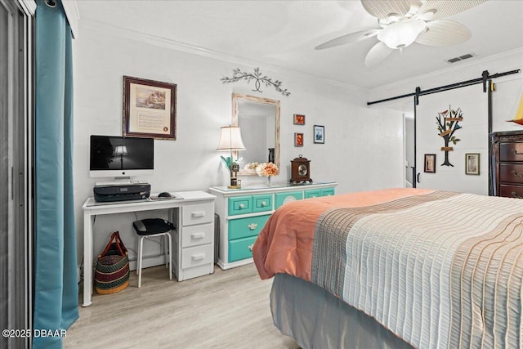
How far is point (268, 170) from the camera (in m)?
3.32
